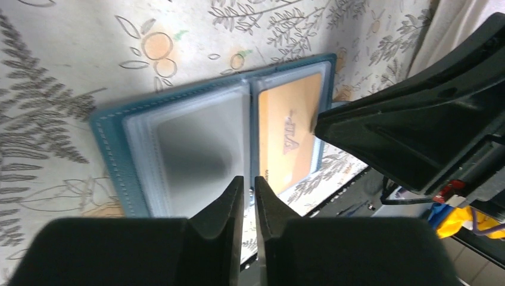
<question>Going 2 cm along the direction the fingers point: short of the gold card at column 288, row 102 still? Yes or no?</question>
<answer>Yes.</answer>
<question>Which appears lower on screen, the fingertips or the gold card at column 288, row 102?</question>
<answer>The fingertips.</answer>
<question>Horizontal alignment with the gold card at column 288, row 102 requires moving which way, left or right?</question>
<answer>Right.</answer>
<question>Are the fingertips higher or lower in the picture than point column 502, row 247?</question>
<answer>Higher.</answer>
